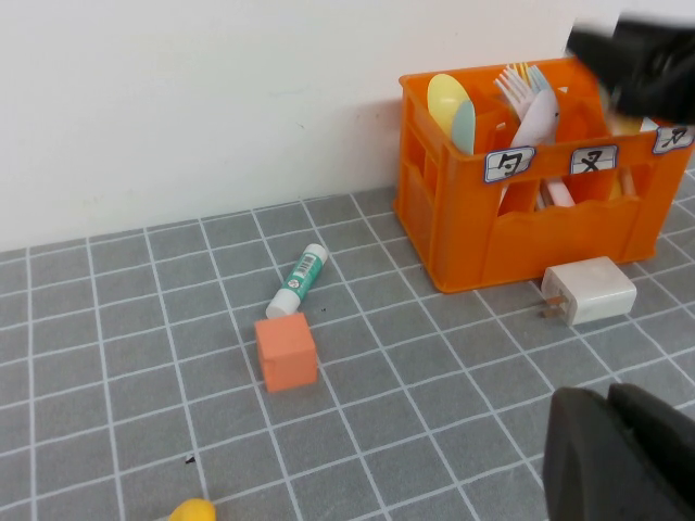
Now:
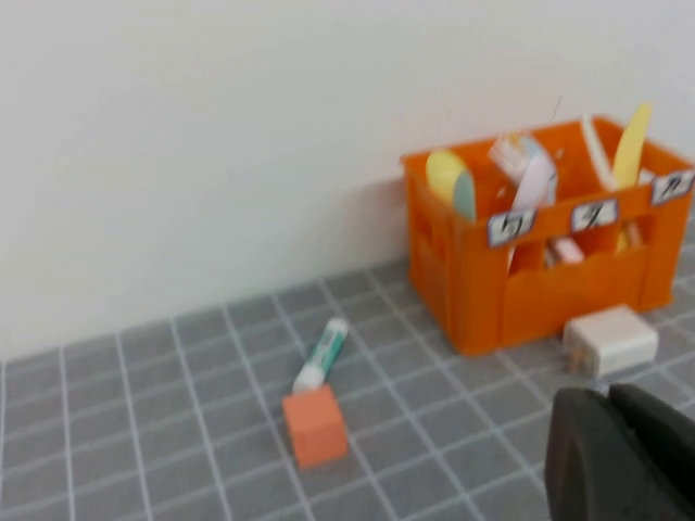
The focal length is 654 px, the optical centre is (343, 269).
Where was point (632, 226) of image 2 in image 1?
[628, 174]
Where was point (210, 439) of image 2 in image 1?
[178, 356]
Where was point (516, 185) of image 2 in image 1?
[519, 119]
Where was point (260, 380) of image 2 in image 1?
[233, 300]
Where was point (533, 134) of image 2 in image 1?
[539, 66]
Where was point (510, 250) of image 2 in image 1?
[504, 188]
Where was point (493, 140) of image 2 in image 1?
[500, 68]
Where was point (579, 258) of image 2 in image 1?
[571, 203]
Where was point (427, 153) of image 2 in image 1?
[430, 75]
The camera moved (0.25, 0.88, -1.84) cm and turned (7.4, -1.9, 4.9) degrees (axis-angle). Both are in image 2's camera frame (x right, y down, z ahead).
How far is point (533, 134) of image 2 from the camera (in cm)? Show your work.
Same point in image 1: (539, 66)
Lens distortion: small
Without the rotation = (539, 66) rotated by (-7.4, 1.9, -4.9) degrees = (542, 138)
Disparity in x = 542 - 533 = 9 px, too small to triangulate
Depth by eye ≈ 61.6 cm
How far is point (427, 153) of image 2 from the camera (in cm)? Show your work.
Same point in image 1: (430, 75)
Lens distortion: small
Without the rotation = (430, 75) rotated by (-7.4, 1.9, -4.9) degrees = (436, 156)
Disparity in x = 436 - 427 = 9 px, too small to triangulate
Depth by eye ≈ 57.6 cm
